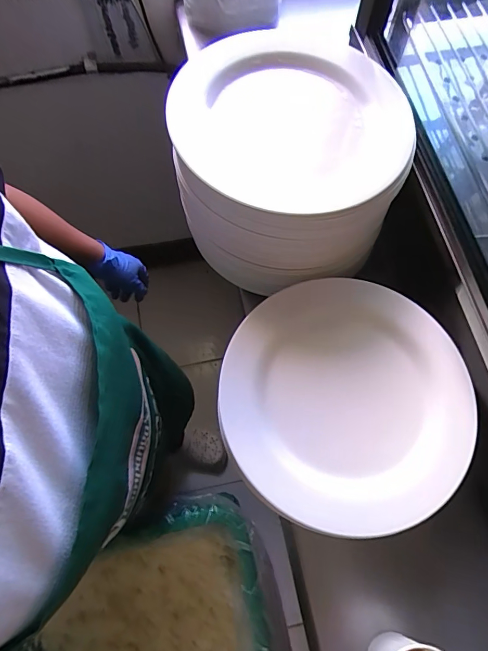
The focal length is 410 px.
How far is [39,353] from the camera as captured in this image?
249mm

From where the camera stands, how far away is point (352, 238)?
1.366 feet

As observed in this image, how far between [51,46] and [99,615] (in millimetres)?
984

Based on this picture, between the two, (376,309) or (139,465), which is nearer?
(139,465)

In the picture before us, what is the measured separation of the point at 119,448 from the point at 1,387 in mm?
124

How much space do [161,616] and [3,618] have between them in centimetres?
51.3

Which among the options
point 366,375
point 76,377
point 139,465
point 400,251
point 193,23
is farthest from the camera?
point 193,23

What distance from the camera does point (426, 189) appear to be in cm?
43.2

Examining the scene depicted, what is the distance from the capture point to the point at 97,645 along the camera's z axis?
0.63m

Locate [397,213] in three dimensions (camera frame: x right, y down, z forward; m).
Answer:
(0.168, -0.122, 0.445)

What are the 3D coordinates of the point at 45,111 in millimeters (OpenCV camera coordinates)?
(-486, -522, 994)

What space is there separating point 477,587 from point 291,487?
22.0 cm

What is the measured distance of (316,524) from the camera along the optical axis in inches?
13.93

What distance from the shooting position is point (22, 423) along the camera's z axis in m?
0.23

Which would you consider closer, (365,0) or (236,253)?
(236,253)

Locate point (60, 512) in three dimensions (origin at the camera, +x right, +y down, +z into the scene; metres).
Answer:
(-0.115, 0.117, 0.254)

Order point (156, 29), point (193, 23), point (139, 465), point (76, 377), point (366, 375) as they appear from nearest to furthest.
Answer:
point (76, 377)
point (139, 465)
point (366, 375)
point (193, 23)
point (156, 29)

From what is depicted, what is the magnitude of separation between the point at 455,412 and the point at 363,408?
0.278 feet

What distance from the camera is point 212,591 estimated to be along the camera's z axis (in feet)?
2.01

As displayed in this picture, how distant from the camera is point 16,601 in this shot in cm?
23.2

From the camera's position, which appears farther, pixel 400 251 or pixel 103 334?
pixel 400 251

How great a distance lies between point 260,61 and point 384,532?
48.7cm

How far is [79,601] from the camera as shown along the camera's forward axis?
2.067ft
